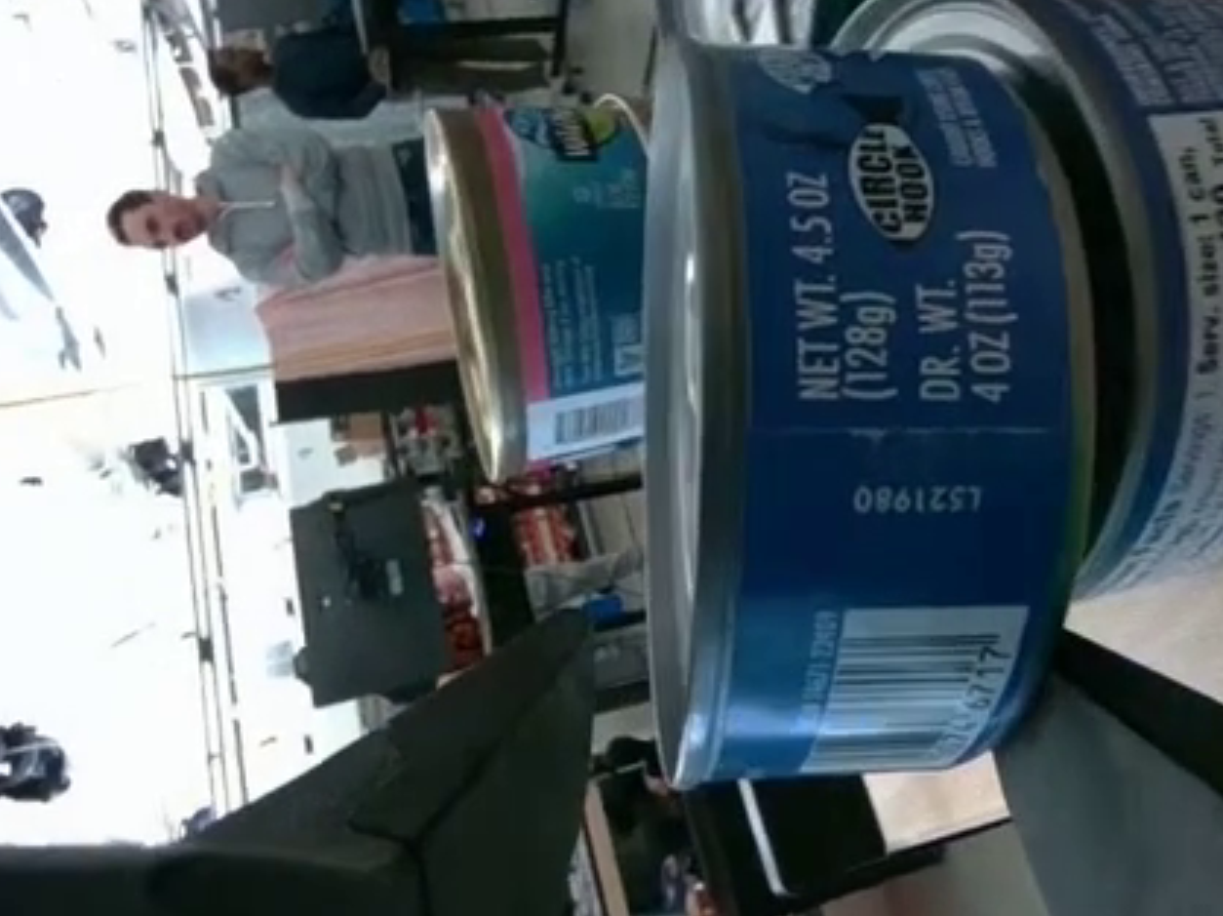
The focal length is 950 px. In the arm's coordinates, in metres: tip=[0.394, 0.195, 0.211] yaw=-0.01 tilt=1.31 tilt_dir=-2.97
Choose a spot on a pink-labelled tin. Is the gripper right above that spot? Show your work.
Pink-labelled tin: at (536, 282)
Where the gripper would land: (1110, 585)
Offset right in the image ≈ -0.106 m
Offset up in the image ≈ 0.011 m
Image right, in the arm's axes = (cos(yaw), sin(yaw)) = (cos(-0.01), sin(-0.01)) = (1.000, -0.010)
Image up, in the arm's axes = (-sin(yaw), cos(yaw)) = (0.010, 1.000)
Move = offset right * image right + offset up * image up = -0.106 * (1.000, -0.010) + 0.011 * (0.010, 1.000) = (-0.106, 0.012) m
New position = tip + move = (0.394, 0.195) + (-0.106, 0.012) = (0.288, 0.207) m
Distance to move = sqrt((-0.106)^2 + 0.012^2) = 0.107 m
Lined up (within 0.02 m)? 0.107 >= 0.02, so no
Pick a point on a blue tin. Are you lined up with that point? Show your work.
Blue tin: at (844, 384)
Where the gripper would land: (1110, 585)
Offset right in the image ≈ 0.013 m (measured parallel to the ground, though from here the point appears left of the landing spot)
Offset up in the image ≈ 0.038 m
Image right, in the arm's axes = (cos(yaw), sin(yaw)) = (cos(-0.01), sin(-0.01)) = (1.000, -0.010)
Image up, in the arm's axes = (-sin(yaw), cos(yaw)) = (0.010, 1.000)
Move = offset right * image right + offset up * image up = 0.013 * (1.000, -0.010) + 0.038 * (0.010, 1.000) = (0.013, 0.038) m
New position = tip + move = (0.394, 0.195) + (0.013, 0.038) = (0.407, 0.233) m
Distance to move = sqrt(0.013^2 + 0.038^2) = 0.040 m
Lined up (within 0.02 m)? 0.040 >= 0.02, so no
